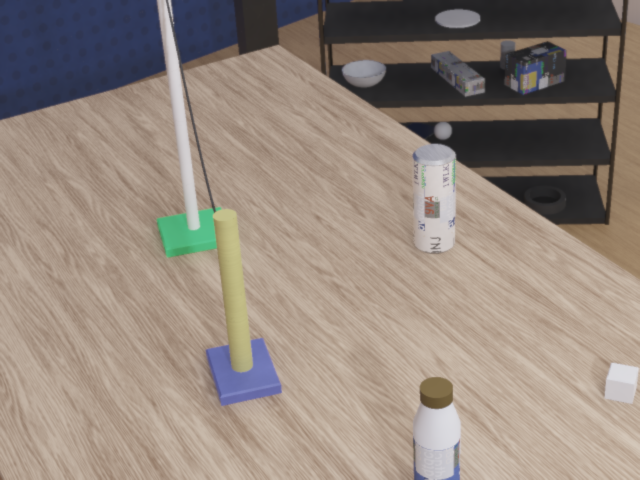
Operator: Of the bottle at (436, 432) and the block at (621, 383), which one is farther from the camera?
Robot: Comparing how far the block at (621, 383) and the bottle at (436, 432) are from the camera, the farther is the block.
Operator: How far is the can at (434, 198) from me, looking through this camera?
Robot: The can at (434, 198) has a depth from the camera of 1.43 m.
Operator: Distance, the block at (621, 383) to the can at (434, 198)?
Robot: The block at (621, 383) and the can at (434, 198) are 0.35 m apart.
